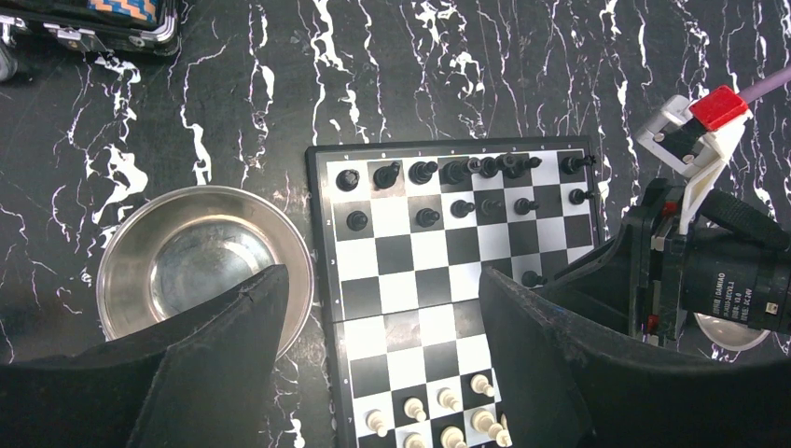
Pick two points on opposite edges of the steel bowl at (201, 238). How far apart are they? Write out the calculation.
Real size ≈ 13.6 cm
Edge pixels: (103, 256), (312, 278)
Size in pixels = √((312 - 103)² + (278 - 256)²) = 210 px
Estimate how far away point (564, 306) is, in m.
0.32
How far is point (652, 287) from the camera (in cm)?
25.6
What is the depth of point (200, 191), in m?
0.28
